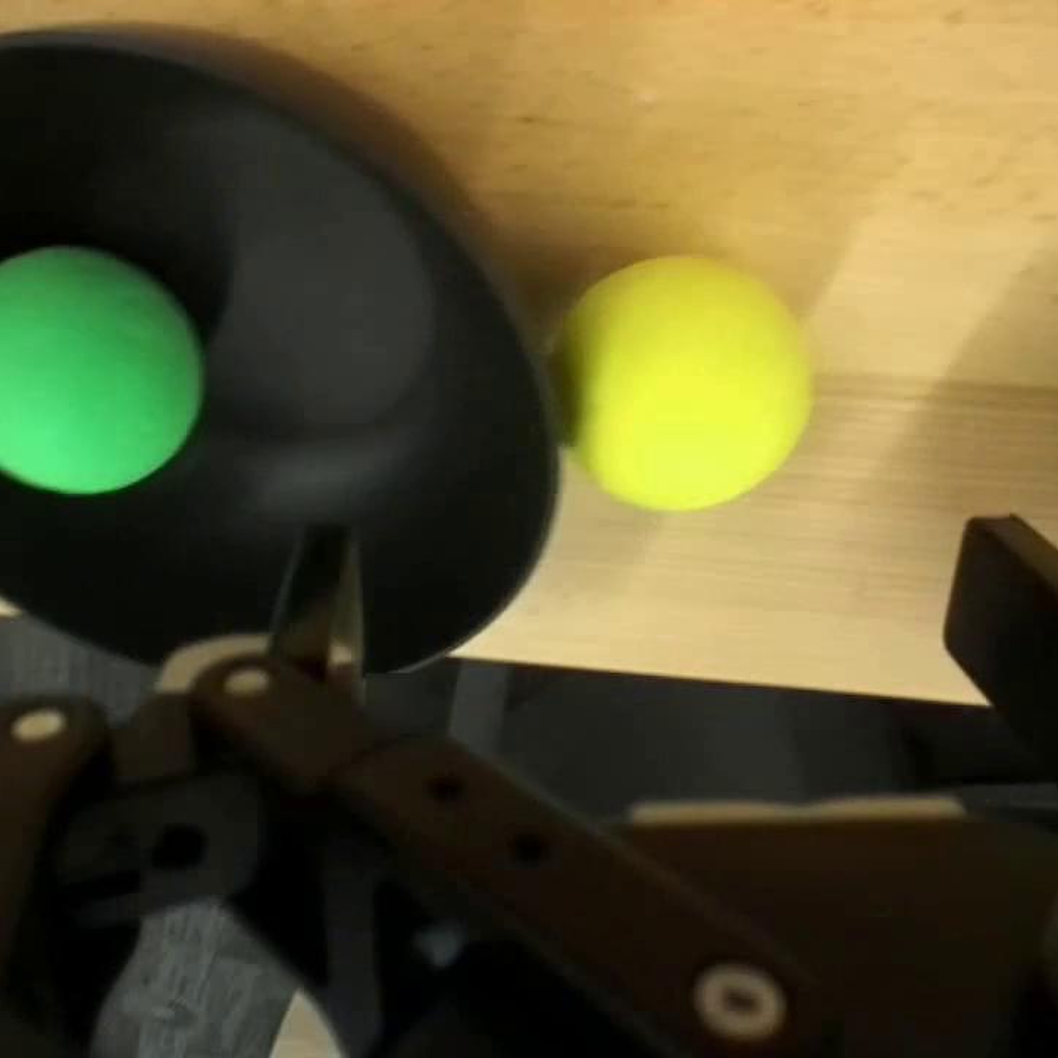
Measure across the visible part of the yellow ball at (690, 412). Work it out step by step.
True size ~ 5.7 cm
Edge pixels: (664, 257), (706, 507)
Size in the image = sqrt((706 - 664)**2 + (507 - 257)**2) = 254 px
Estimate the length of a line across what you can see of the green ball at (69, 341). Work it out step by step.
True size ~ 5.7 cm
Edge pixels: (69, 247), (69, 494)
Size in the image = 494 - 247 = 247 px
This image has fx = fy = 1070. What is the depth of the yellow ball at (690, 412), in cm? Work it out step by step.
Distance from the camera = focal length * true size / size in the image = 1070 * 5.7 / 254 = 24.0 cm
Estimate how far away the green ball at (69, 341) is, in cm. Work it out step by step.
Distance from the camera = focal length * true size / size in the image = 1070 * 5.7 / 247 = 24.7 cm
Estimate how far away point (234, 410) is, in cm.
30.6
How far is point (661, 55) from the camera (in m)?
0.232
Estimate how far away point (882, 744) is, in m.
1.487
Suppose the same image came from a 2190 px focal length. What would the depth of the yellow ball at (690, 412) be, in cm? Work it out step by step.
Distance from the camera = focal length * true size / size in the image = 2190 * 5.7 / 254 = 49.1 cm
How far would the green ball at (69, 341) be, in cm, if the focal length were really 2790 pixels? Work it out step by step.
Distance from the camera = focal length * true size / size in the image = 2790 * 5.7 / 247 = 64.4 cm
